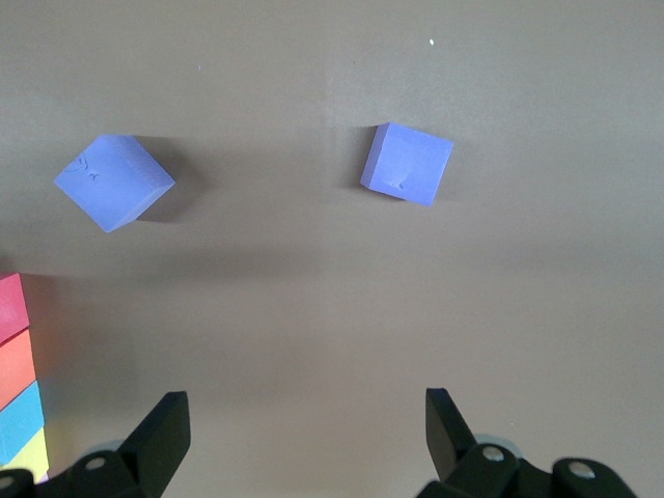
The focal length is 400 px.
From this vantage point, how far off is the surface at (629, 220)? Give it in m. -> It's about 0.438 meters away.
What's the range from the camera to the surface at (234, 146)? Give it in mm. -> I'd say 393 millimeters.
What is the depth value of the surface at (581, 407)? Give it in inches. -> Roughly 19.6 inches from the viewpoint.
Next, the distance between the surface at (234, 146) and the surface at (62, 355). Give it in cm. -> The distance is about 30.1 centimeters.
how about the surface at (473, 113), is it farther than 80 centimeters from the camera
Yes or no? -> no
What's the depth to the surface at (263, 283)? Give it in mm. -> About 431 millimeters from the camera.
